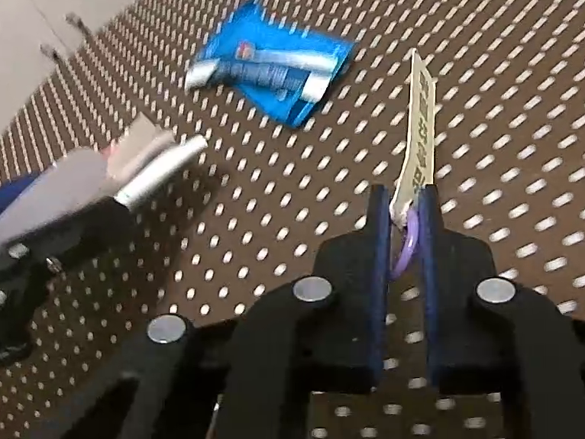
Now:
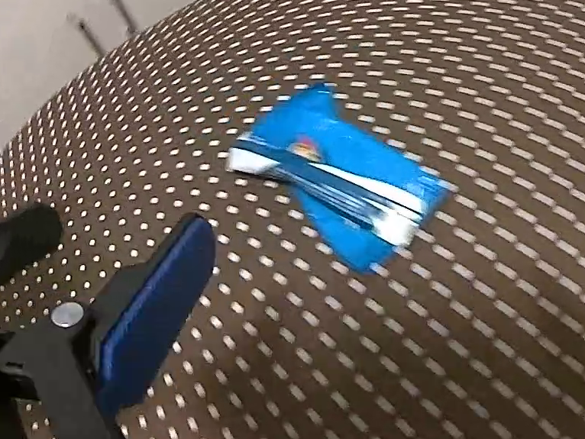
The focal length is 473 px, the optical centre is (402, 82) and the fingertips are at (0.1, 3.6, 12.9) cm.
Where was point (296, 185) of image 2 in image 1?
[237, 79]
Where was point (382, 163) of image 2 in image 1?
[303, 43]
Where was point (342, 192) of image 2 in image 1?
[271, 73]
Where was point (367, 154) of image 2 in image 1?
[291, 39]
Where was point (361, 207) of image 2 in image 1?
[285, 79]
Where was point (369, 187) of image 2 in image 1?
[292, 64]
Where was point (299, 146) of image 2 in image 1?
[238, 51]
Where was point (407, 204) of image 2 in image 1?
[323, 66]
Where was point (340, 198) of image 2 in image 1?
[269, 78]
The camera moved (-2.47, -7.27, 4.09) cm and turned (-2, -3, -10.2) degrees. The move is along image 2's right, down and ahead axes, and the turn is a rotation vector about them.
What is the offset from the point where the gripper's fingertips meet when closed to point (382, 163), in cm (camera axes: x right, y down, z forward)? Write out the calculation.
In image 1: (303, 43)
Lens distortion: small
Without the rotation = (303, 43) rotated by (2, 3, 10.2) degrees = (338, 12)
Parallax in y = 12 - 163 = -151 px
Pixels from centre = 12 - 82 = -70 px
Depth = (focal length * move down - pixels from centre * move ahead) / parallax = (473 * (-7.27) - (-70) * 4.09) / (-151) = (-3438.71 - (-286.3)) / (-151) = -3152.41 / (-151) = 20.9 cm
Right of the camera = (x - centre x) * depth / focal length = (382 - 402) * 20.9 / 473 = -0.9 cm
Down from the camera = (y - centre y) * depth / focal length = (163 - 82) * 20.9 / 473 = 3.6 cm
From the fingertips = (right, down, depth) - fingertips = (-0.9, 3.6, 20.9) - (0.1, 3.6, 12.9) = (-1.0, 0.0, 8.0) cm
Between the fingers? no
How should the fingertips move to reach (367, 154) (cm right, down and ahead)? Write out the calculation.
In image 1: (291, 39)
Lens distortion: small
Without the rotation = (291, 39) rotated by (2, 3, 10.2) degrees = (327, 6)
Parallax in y = 6 - 154 = -148 px
Pixels from centre = 6 - 82 = -76 px
Depth = (focal length * move down - pixels from centre * move ahead) / parallax = (473 * (-7.27) - (-76) * 4.09) / (-148) = (-3438.71 - (-310.84)) / (-148) = -3127.87 / (-148) = 21.1 cm
Right of the camera = (x - centre x) * depth / focal length = (367 - 402) * 21.1 / 473 = -1.6 cm
Down from the camera = (y - centre y) * depth / focal length = (154 - 82) * 21.1 / 473 = 3.2 cm
From the fingertips = (right, down, depth) - fingertips = (-1.6, 3.2, 21.1) - (0.1, 3.6, 12.9) = (-1.7, -0.4, 8.2) cm
Between the fingers? no
